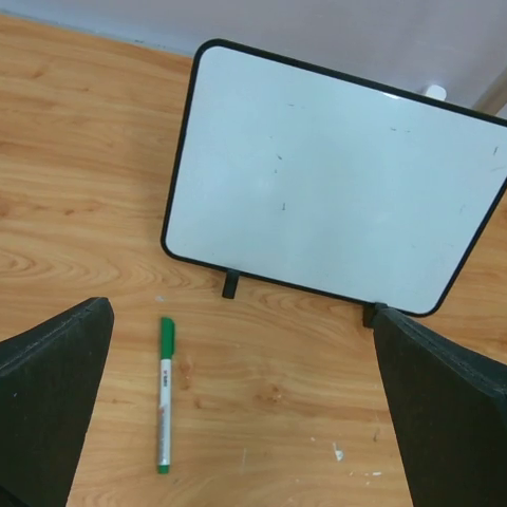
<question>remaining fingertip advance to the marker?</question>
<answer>10.4 cm</answer>
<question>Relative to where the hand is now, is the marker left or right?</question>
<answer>Left</answer>
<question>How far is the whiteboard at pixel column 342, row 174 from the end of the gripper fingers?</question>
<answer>29.5 cm</answer>
